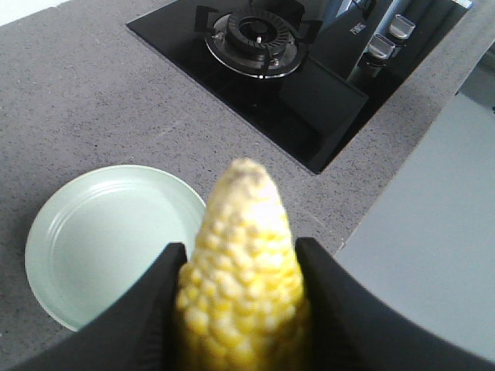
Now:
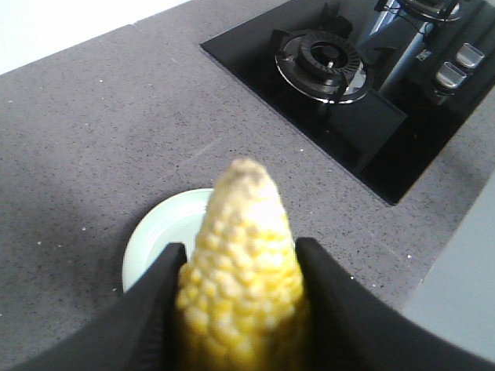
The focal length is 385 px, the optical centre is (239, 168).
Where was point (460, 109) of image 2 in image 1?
[391, 79]
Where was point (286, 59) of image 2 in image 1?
[216, 36]
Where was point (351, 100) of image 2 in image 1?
[283, 74]
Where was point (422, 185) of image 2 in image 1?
[349, 153]
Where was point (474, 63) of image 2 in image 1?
[406, 34]
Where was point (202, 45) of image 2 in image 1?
[128, 24]
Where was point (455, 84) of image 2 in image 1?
[385, 54]
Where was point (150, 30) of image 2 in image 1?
[73, 12]
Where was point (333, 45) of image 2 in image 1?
[262, 21]
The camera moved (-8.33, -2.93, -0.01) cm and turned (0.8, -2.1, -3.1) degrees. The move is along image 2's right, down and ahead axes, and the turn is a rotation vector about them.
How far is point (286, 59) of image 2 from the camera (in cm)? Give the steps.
In image 1: (216, 36)
Lens distortion: small
With the camera's turn undone = (216, 36) rotated by (-0.8, 2.1, 3.1) degrees = (237, 41)
Parallax in x = 237 − 286 = -49 px
Pixels from centre = 237 − 239 = -2 px
Depth = (focal length × move right − pixels from centre × move ahead) ÷ parallax = (385 × (-8.33) − (-2) × (-0.01)) ÷ (-49) = (-3207.05 − 0.02) ÷ (-49) = -3207.07 ÷ (-49) = 65.5 cm
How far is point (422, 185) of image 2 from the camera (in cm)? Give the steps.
In image 1: (349, 153)
Lens distortion: small
With the camera's turn undone = (349, 153) rotated by (-0.8, 2.1, 3.1) degrees = (365, 165)
Parallax in x = 365 − 422 = -57 px
Pixels from centre = 365 − 239 = 126 px
Depth = (focal length × move right − pixels from centre × move ahead) ÷ parallax = (385 × (-8.33) − 126 × (-0.01)) ÷ (-57) = (-3207.05 − (-1.26)) ÷ (-57) = -3205.79 ÷ (-57) = 56.2 cm
